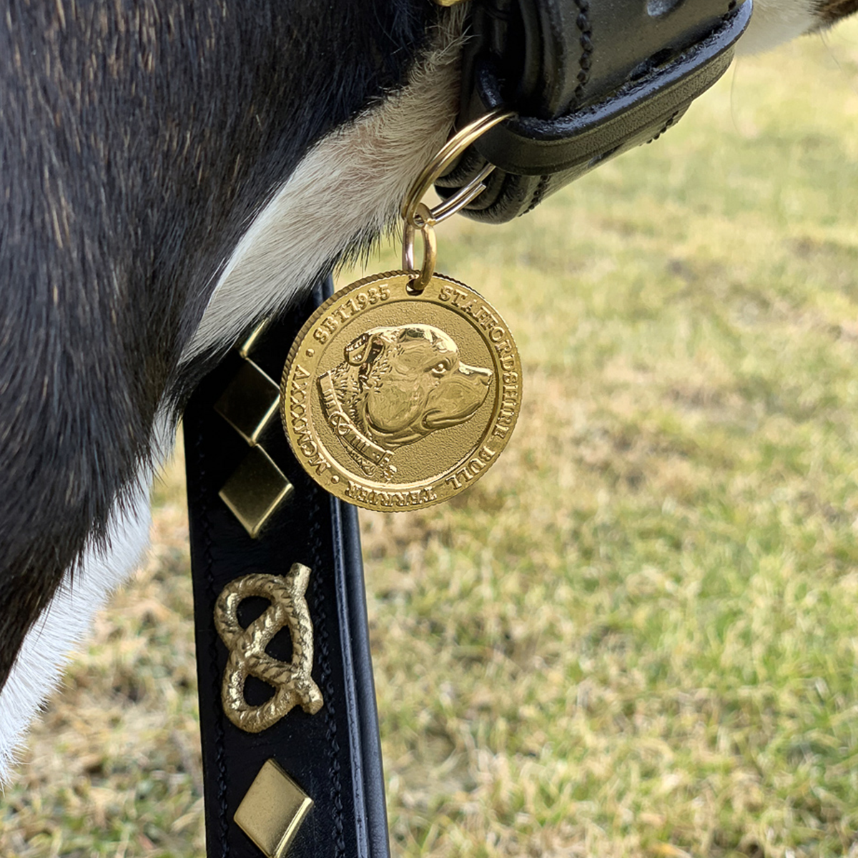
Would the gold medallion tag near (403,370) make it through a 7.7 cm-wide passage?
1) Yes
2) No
1)
